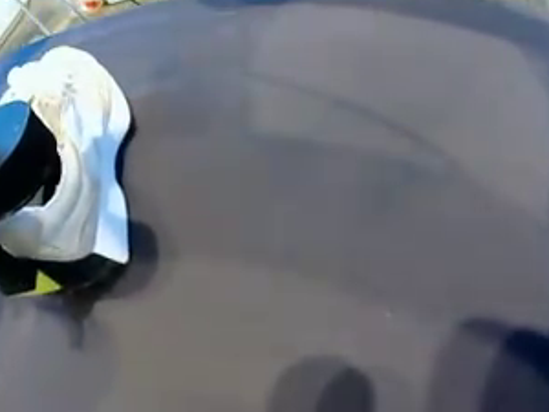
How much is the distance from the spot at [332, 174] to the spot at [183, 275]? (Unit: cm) approx 14.6 cm
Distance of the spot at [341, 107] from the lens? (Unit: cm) 34.9 cm from the camera.
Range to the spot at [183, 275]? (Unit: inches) The spot at [183, 275] sits about 11.7 in away.
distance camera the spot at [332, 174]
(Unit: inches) I'd estimate 12.5 in.
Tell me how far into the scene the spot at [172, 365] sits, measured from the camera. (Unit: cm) Estimated at 26.2 cm.
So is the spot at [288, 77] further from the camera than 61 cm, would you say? no
